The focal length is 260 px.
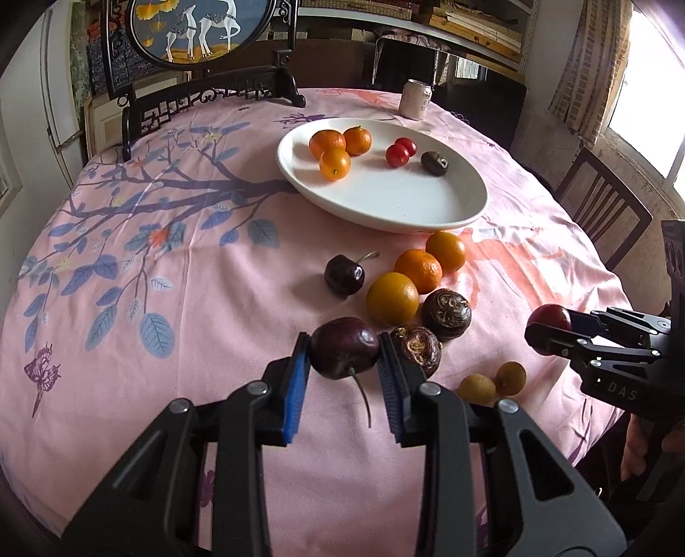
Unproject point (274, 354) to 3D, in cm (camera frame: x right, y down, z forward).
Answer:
(-4.5, 5.4, 16.4)

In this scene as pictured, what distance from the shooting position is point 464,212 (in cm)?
26.9

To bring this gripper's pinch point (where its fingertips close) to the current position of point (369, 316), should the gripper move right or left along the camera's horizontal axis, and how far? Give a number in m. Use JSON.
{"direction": "right", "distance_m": 0.020}

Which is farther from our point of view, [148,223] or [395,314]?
[148,223]

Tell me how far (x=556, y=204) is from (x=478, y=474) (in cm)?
46.4

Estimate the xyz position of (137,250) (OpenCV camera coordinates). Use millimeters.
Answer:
(-203, -22, 202)

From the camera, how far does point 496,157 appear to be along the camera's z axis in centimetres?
42.9

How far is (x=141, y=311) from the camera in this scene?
16.3cm

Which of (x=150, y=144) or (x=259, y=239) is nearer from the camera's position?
(x=259, y=239)

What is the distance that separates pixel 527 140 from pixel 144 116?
1.851 m

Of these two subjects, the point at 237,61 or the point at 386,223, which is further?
the point at 237,61

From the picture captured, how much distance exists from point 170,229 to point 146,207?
7.1cm

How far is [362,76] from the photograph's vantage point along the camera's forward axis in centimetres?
99.0

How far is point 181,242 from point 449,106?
2.568 meters

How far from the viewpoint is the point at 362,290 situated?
20.4 centimetres

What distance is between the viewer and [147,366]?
13.9cm

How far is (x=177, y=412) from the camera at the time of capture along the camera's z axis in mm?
57

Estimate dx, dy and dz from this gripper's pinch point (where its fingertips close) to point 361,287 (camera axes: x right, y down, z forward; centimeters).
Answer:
(1.5, -2.2, 7.5)

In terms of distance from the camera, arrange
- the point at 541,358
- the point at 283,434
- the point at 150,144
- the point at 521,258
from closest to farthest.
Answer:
the point at 283,434, the point at 541,358, the point at 521,258, the point at 150,144

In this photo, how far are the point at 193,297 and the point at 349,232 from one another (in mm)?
148

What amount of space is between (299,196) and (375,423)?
0.223 metres

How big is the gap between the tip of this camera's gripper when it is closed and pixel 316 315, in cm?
5.9

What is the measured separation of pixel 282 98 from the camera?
51.6 cm

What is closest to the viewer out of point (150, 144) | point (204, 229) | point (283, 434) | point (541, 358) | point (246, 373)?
point (283, 434)

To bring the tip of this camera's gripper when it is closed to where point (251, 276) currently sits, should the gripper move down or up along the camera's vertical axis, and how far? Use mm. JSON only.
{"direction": "up", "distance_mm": 31}

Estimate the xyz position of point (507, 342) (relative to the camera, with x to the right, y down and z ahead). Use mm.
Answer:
(141, 61, 187)

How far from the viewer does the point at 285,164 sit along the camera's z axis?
260 mm
